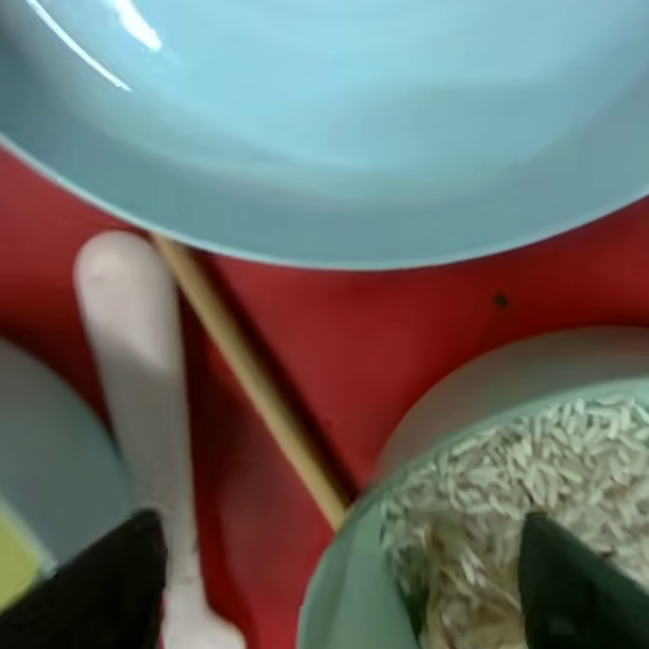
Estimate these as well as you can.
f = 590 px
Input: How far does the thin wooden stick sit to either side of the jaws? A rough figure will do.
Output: Approximately 0.02 m to the left.
